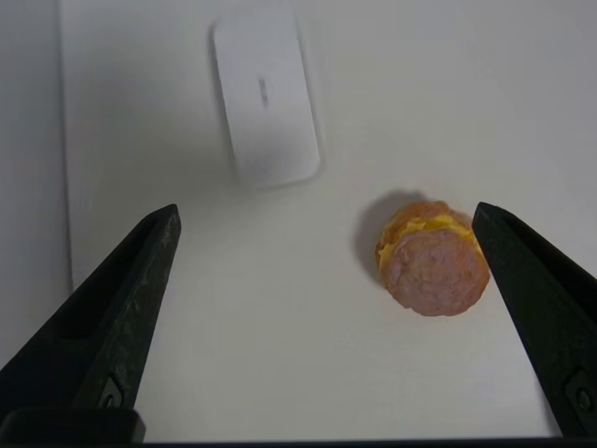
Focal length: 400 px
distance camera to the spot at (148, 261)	9.3 cm
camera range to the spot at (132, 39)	34.3 cm
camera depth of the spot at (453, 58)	30.6 cm
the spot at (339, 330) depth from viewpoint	32.0 cm
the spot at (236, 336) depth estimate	33.5 cm
